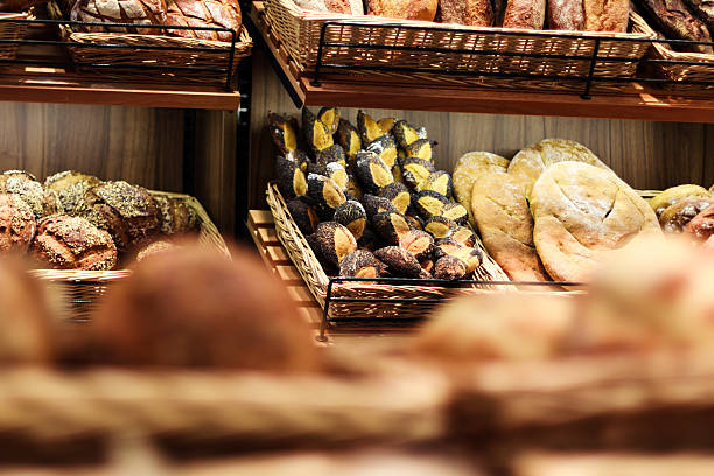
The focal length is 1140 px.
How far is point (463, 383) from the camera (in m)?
1.08
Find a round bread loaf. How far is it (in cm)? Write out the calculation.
Pixel: (202, 316)
Edge pixels: (99, 307), (305, 323)
Span in pixels = sqrt((305 - 99)**2 + (323 - 307)**2) = 207 px
Actual span ~ 19.6 cm
Depth = focal length * actual span / span in pixels = 1140 * 19.6 / 207 = 107.9 cm
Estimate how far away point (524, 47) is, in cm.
214.0
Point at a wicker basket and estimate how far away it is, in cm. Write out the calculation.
Pixel: (362, 288)
Edge pixels: (280, 242), (513, 286)
Span in pixels = sqrt((513 - 280)**2 + (286 - 242)**2) = 237 px
Actual span ~ 44.5 cm
Depth = focal length * actual span / span in pixels = 1140 * 44.5 / 237 = 214.1 cm
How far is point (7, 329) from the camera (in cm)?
106.8
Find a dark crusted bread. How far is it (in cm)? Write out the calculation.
Pixel: (74, 245)
Edge pixels: (35, 236), (116, 254)
Span in pixels = sqrt((116 - 35)**2 + (254 - 236)**2) = 83 px
Actual span ~ 16.2 cm
Depth = focal length * actual span / span in pixels = 1140 * 16.2 / 83 = 222.5 cm
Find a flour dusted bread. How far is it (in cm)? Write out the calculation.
Pixel: (583, 218)
Edge pixels: (533, 239), (638, 196)
Span in pixels = sqrt((638 - 533)**2 + (239 - 196)**2) = 113 px
Actual span ~ 23.6 cm
Depth = focal length * actual span / span in pixels = 1140 * 23.6 / 113 = 238.1 cm
